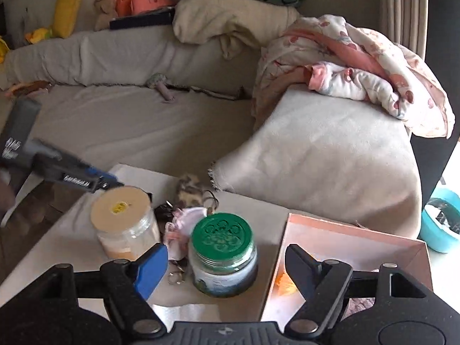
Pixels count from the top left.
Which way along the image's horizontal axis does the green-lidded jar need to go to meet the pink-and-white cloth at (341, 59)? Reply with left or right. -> Right
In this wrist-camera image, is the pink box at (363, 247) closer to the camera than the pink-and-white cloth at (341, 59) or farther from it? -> Closer
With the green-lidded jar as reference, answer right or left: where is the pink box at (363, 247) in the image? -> Right
